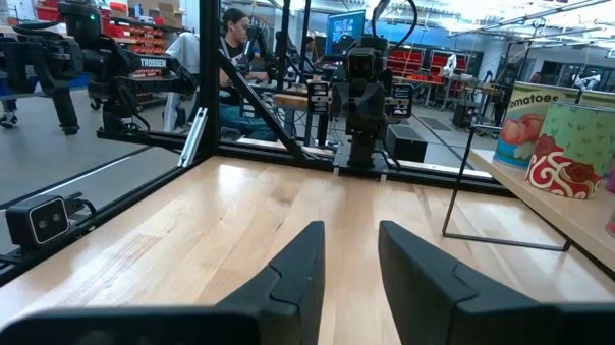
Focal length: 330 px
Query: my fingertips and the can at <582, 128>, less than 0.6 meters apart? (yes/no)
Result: Yes.
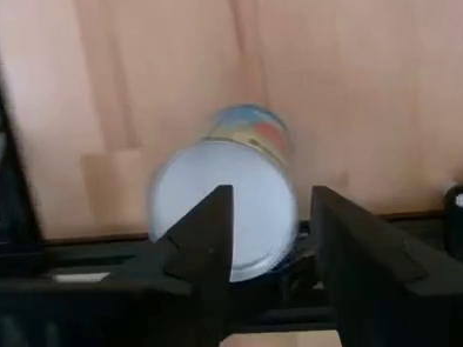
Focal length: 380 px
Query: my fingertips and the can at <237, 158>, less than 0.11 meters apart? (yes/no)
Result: Yes.
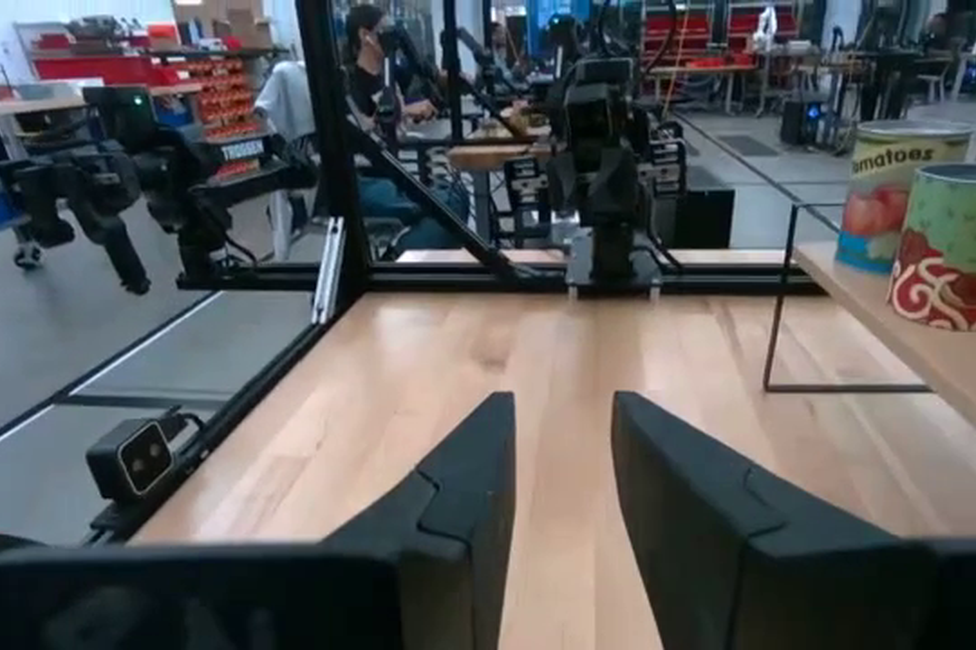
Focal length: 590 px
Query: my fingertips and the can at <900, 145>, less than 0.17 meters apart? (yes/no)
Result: No.
